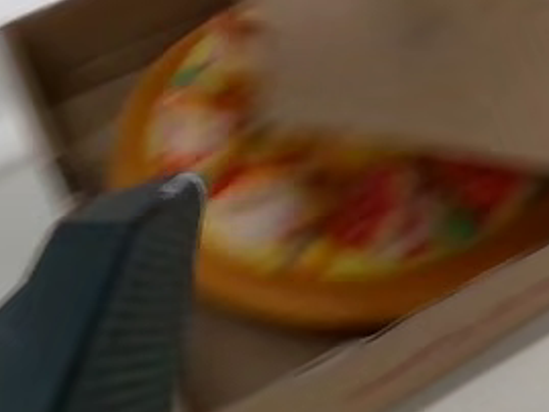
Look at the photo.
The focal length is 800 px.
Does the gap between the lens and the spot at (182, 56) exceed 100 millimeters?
Yes.
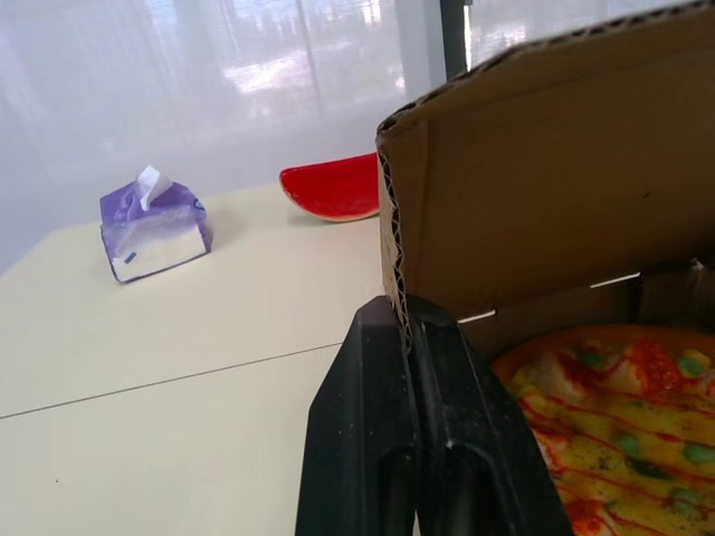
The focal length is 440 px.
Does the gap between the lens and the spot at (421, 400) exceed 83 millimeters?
No.
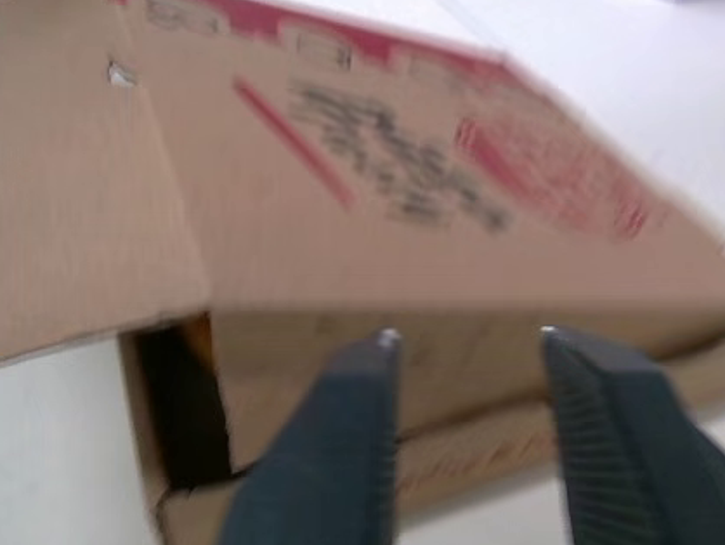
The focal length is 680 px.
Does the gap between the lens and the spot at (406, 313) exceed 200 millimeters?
No.
